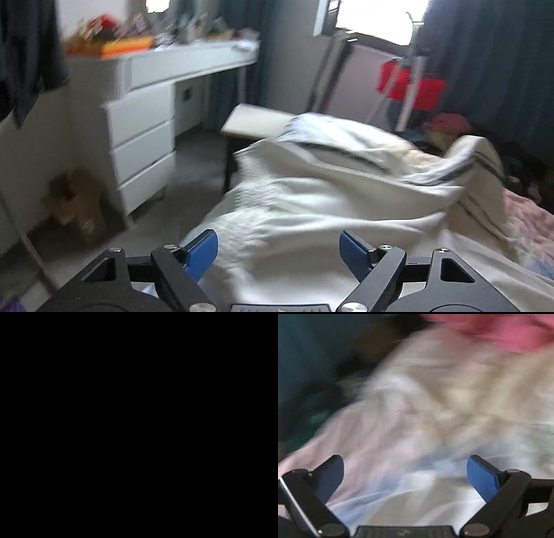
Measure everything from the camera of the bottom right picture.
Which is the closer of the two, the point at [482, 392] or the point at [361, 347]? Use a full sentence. Checking the point at [482, 392] against the point at [361, 347], the one with less depth is the point at [482, 392].
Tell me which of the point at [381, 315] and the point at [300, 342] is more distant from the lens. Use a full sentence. Comparing the point at [300, 342] and the point at [381, 315], the more distant object is the point at [381, 315].
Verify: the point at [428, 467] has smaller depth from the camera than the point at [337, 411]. Yes.
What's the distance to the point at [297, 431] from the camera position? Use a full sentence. Relative to the camera, the point at [297, 431] sits at a depth of 114.2 centimetres.
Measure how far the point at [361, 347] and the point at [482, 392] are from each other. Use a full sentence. The Euclidean distance from the point at [361, 347] to the point at [482, 392] measures 126.9 centimetres.
